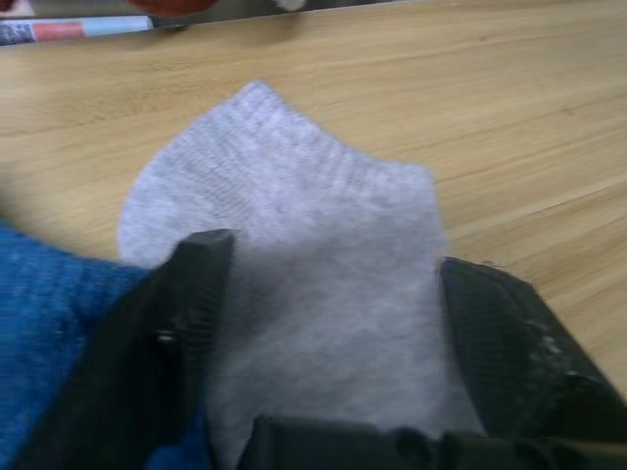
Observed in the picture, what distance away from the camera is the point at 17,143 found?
0.401ft

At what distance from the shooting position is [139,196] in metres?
0.112

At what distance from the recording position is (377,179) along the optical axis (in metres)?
0.124

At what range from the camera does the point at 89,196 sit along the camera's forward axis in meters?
0.117

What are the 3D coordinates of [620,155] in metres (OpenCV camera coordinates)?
(0.125, -0.033, 0.155)

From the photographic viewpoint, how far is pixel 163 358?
0.064 m

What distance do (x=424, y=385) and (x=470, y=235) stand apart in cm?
5.7

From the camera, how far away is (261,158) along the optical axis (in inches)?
4.69

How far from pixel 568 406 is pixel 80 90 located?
0.162 meters

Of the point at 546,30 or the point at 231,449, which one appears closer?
the point at 231,449

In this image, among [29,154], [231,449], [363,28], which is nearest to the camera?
[231,449]

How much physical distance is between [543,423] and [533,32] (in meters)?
0.187

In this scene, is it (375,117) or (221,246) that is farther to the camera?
(375,117)

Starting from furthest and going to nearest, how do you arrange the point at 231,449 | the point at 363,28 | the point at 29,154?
the point at 363,28
the point at 29,154
the point at 231,449

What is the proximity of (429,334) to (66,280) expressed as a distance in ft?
0.292

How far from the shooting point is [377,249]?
0.114 metres

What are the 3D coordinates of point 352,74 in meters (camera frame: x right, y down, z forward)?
(0.016, -0.065, 0.155)

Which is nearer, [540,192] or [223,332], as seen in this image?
[223,332]

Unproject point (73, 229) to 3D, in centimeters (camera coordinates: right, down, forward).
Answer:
(-6.9, -0.2, 11.1)

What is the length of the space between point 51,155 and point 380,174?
0.345 feet

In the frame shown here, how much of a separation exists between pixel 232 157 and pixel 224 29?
0.071m

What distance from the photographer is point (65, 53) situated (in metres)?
0.138

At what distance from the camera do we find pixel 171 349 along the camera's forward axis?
0.207 feet
